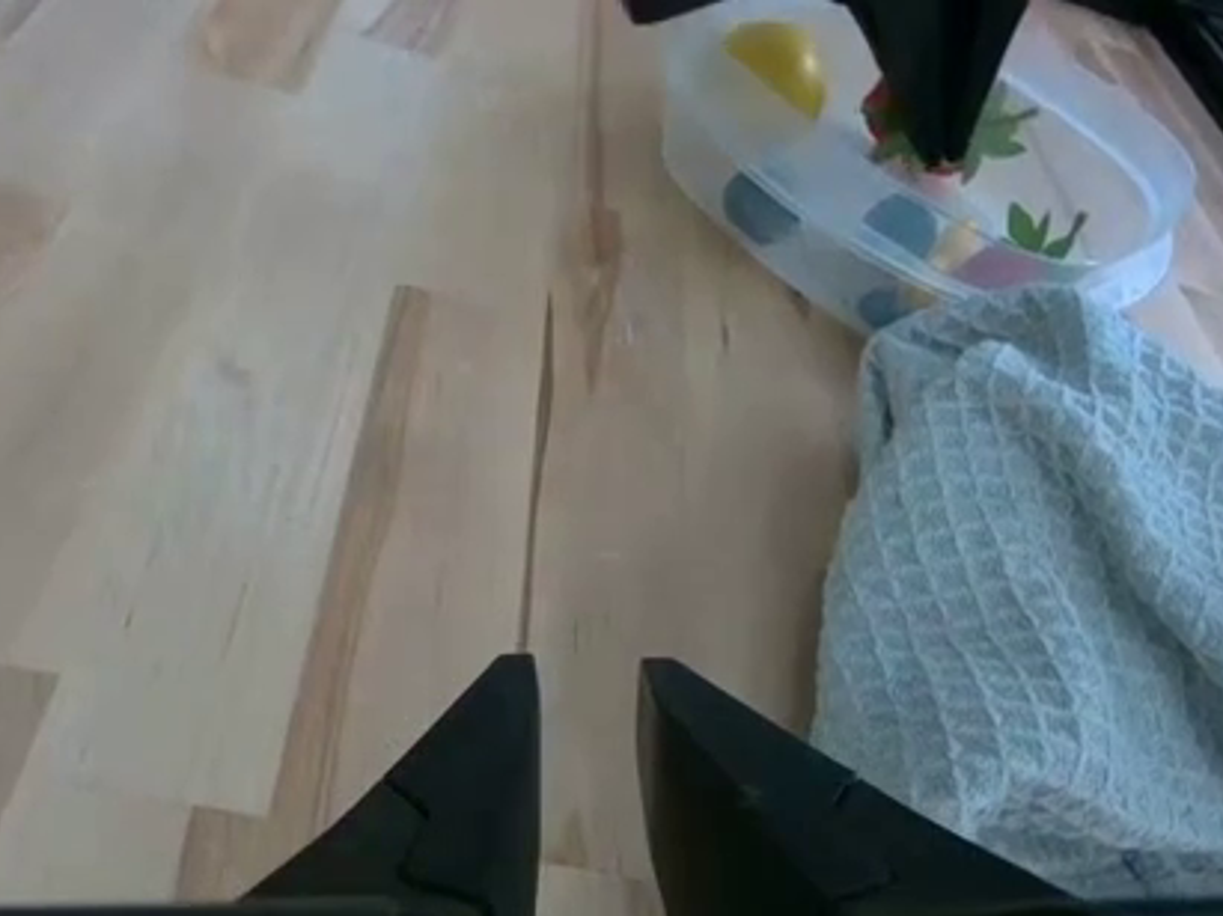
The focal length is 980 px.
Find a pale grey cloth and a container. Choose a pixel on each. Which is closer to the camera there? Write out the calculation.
Pale grey cloth: at (1150, 670), depth ≈ 18.1 cm
Container: at (885, 236), depth ≈ 27.5 cm
Compare the depths: 18.1 < 27.5
Answer: pale grey cloth
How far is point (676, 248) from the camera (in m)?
0.315
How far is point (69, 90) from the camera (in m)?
0.282
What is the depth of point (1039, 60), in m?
0.373
